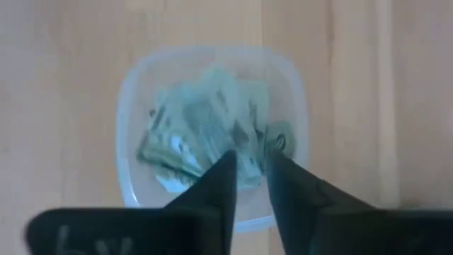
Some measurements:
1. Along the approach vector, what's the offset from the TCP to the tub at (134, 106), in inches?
The remaining forward travel before the fingers are even with the tub at (134, 106) is 2.0 inches.
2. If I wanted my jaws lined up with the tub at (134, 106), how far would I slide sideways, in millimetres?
In the left-right direction, the tub at (134, 106) is displaced from the claw by 70 millimetres left.
